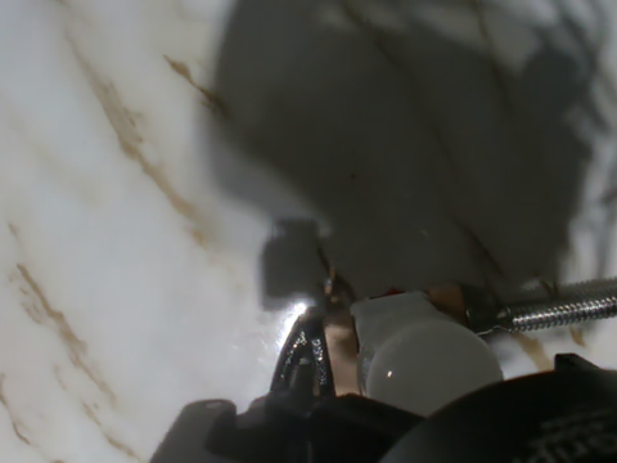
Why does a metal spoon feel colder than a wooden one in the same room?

Metal conducts heat away from your hand faster than wood does.

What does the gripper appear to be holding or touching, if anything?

It's hard to tell, but a rounded white object is right beside it

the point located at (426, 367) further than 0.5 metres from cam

no

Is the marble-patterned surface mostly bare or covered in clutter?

Mostly bare

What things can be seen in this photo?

A rounded white object, a threaded metal rod, black gripper parts, a marble-look surface and a shadow

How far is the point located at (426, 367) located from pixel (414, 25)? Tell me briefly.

~0.19 metres

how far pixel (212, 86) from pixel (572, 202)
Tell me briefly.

Roughly 0.20 metres in a straight line.

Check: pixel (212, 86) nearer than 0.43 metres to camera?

yes

